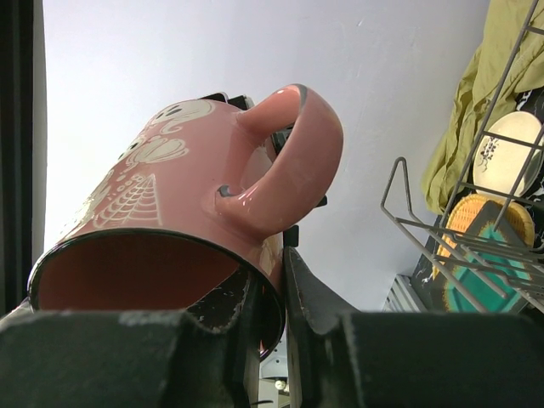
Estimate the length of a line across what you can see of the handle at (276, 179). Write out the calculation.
True span ≈ 5.2 cm
Edges: (261, 238), (302, 86)
Span in the image = √((302 − 261)² + (238 − 86)²) = 157 px
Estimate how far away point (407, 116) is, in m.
0.73
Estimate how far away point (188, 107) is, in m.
0.15
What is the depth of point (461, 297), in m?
0.54
